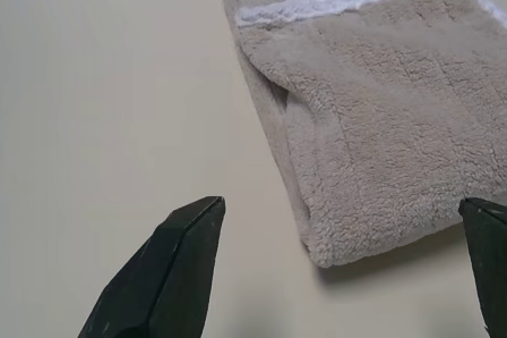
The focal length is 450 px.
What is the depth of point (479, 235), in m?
0.109
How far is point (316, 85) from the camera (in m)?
0.145
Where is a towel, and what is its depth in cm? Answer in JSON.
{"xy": [406, 101], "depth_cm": 14.1}
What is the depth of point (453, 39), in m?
0.155
